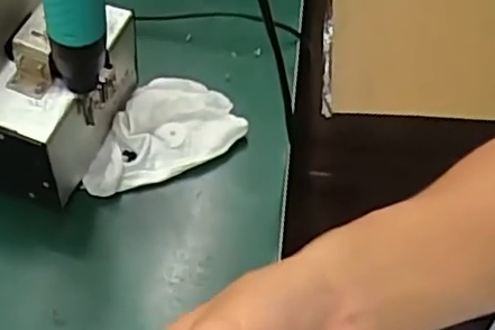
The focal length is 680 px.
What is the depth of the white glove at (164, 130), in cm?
49.1
